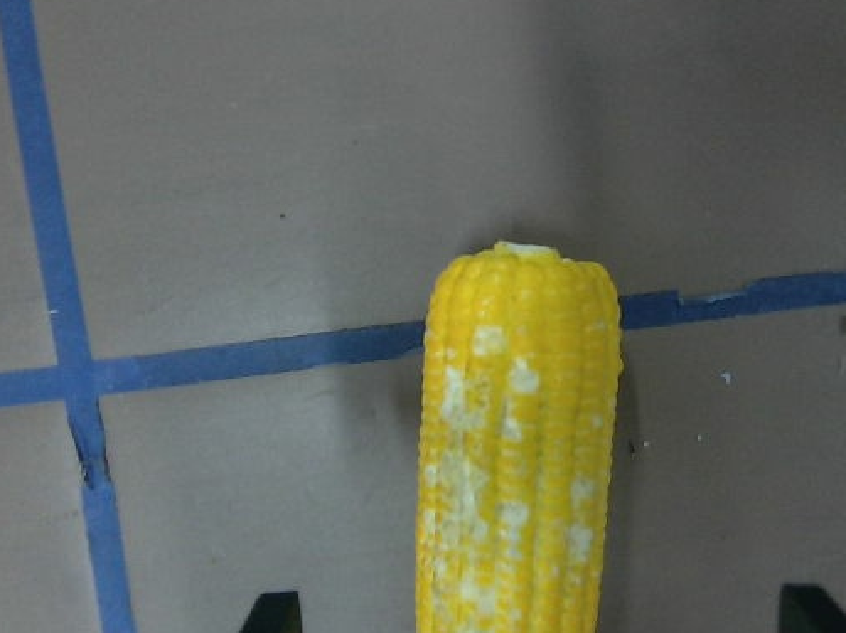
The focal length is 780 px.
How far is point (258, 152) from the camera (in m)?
0.220
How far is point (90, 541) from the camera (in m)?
0.231
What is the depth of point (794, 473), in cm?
23.1
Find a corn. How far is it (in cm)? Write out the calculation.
Pixel: (523, 366)
Opposite edges: (419, 483), (606, 493)
Size in the image = √((606 - 419)² + (493 - 483)²) = 187 px
True size ≈ 4.6 cm
Distance = focal length × true size / size in the image = 780 × 4.6 / 187 = 19.2 cm
